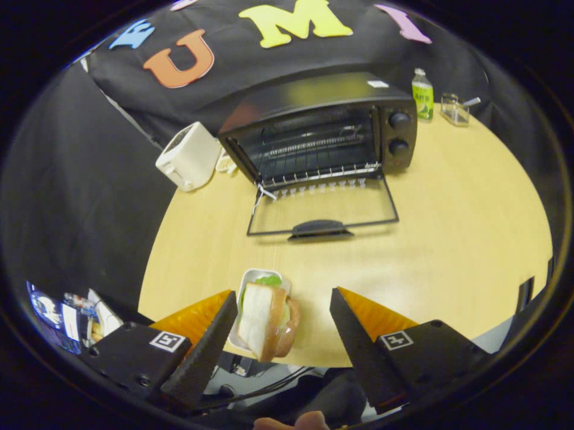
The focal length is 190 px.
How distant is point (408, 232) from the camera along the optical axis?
0.899 ft

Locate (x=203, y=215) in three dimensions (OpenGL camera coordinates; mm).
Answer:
(-220, -2, -476)

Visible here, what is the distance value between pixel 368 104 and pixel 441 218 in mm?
253

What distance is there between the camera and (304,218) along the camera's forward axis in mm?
366

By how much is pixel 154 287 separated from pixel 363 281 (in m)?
0.493

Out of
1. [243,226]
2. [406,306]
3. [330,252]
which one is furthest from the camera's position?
[243,226]

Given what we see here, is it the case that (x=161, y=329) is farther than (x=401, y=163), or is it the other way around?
(x=401, y=163)

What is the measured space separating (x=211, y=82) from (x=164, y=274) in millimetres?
802

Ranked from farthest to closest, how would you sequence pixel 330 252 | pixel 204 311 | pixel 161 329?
pixel 330 252 > pixel 204 311 > pixel 161 329

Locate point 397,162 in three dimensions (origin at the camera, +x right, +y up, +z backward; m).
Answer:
(0.210, 0.116, -0.308)

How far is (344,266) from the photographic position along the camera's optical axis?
0.282 meters

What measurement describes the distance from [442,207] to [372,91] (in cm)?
26.8

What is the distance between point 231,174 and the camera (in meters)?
0.543

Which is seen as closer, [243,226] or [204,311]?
[204,311]

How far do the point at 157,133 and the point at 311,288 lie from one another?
1036mm

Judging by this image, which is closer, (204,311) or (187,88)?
(204,311)

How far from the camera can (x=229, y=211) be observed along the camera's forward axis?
0.450 metres

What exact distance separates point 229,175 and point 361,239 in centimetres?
42.6

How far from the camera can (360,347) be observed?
0.072 m

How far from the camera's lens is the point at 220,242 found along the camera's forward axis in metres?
0.399

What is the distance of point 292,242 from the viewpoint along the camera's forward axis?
1.126 ft

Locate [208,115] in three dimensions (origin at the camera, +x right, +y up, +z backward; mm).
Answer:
(-342, 502, -682)

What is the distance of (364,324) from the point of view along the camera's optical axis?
8.4 cm
